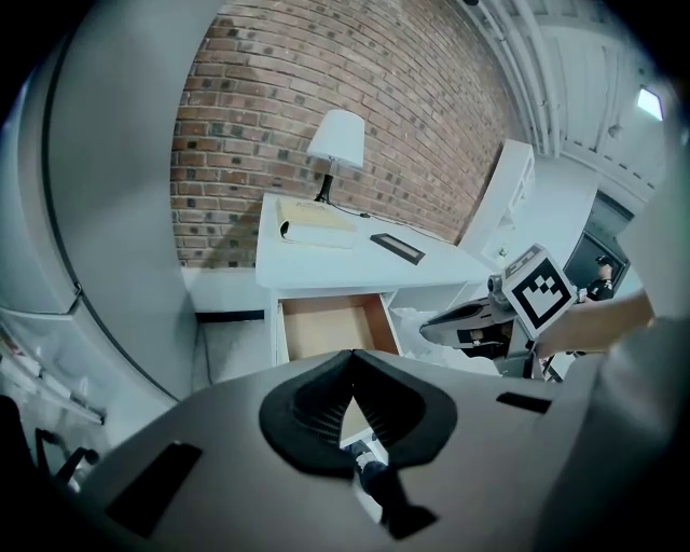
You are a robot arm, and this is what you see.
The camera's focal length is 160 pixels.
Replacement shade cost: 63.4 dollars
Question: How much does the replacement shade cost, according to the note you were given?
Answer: The replacement shade costs 63.4 dollars.

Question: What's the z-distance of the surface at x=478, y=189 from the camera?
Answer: 121.9 cm

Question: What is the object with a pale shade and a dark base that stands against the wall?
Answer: A table lamp

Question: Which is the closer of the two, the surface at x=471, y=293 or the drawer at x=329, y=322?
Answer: the drawer at x=329, y=322

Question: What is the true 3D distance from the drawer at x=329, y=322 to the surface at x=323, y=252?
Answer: 24.2 cm

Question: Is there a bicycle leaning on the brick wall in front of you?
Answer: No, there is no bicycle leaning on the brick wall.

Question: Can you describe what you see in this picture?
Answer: A white desk with a pulled-out compartment stands against a brick wall, holding a lamp, a yellowish folder-like item and a dark flat frame, with gripper parts in the foreground.

